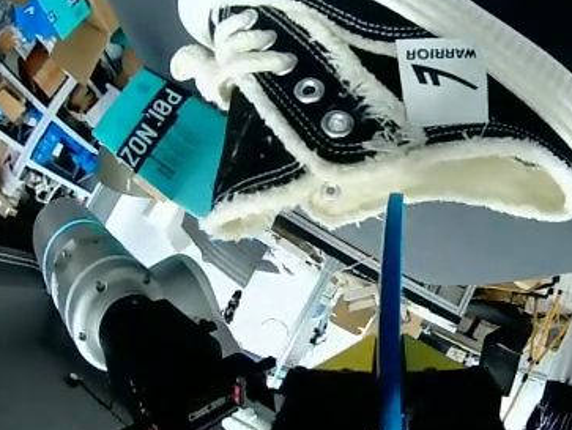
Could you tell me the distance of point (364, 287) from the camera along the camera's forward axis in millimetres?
1541

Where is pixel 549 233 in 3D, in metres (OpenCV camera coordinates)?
(0.226, 0.018, 0.222)

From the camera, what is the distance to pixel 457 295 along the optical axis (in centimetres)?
130.7

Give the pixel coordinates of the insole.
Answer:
[393,328]

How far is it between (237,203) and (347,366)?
69 millimetres

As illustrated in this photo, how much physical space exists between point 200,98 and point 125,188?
1927mm

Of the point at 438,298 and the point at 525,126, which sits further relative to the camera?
the point at 438,298

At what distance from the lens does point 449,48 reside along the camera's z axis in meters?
0.105

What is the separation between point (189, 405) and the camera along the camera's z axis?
0.174 meters

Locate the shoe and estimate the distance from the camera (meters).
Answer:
(378, 74), 0.116 meters

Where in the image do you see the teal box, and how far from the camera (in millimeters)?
(166, 129), 481 millimeters

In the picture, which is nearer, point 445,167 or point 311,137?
point 311,137

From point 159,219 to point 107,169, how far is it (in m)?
1.330

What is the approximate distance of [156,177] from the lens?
1.526 feet

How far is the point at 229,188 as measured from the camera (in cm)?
13.1

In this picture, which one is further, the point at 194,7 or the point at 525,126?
the point at 194,7

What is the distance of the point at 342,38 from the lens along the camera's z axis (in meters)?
0.120

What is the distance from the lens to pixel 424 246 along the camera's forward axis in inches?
18.48

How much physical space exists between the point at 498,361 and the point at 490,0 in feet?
8.573

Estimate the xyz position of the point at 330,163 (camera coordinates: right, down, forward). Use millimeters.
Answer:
(15, -17, 109)
